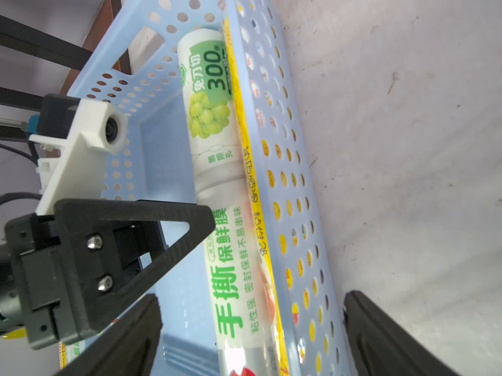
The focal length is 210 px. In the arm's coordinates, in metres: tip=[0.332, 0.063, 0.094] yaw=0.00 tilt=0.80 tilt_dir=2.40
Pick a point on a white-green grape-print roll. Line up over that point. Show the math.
White-green grape-print roll: at (210, 107)
Where the gripper would land: (315, 260)
Offset right in the image ≈ -0.063 m
Offset up in the image ≈ 0.108 m
Image right, in the arm's axes = (cos(yaw), sin(yaw)) = (cos(0.00), sin(0.00)) = (1.000, 0.000)
Image up, in the arm's axes = (-sin(yaw), cos(yaw)) = (0.000, 1.000)
Move = offset right × image right + offset up × image up = -0.063 × (1.000, 0.000) + 0.108 × (0.000, 1.000) = (-0.063, 0.108) m
Goal = tip + move = (0.332, 0.063) + (-0.063, 0.108) = (0.269, 0.171) m
Length of the move = √((-0.063)² + 0.108²) = 0.125 m
Lined up before moving (within 0.02 m)? 0.125 ≥ 0.02, so no
